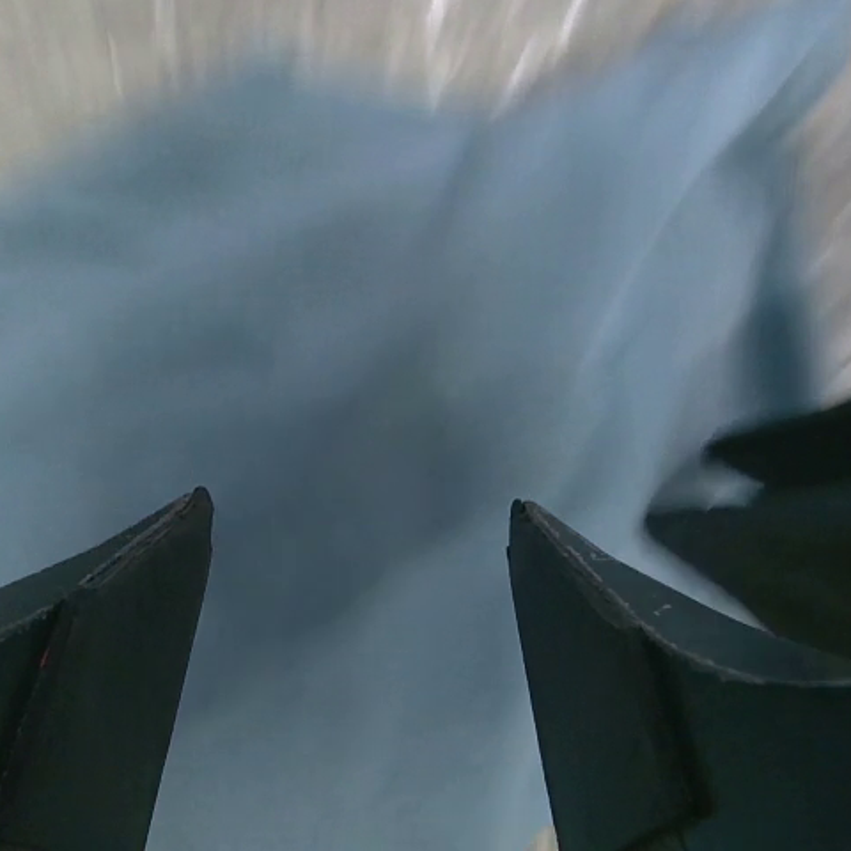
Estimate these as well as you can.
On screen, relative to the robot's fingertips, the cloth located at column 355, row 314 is higher.
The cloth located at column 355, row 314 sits 78 millimeters from the gripper's fingertips.
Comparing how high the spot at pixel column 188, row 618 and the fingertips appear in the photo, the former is lower.
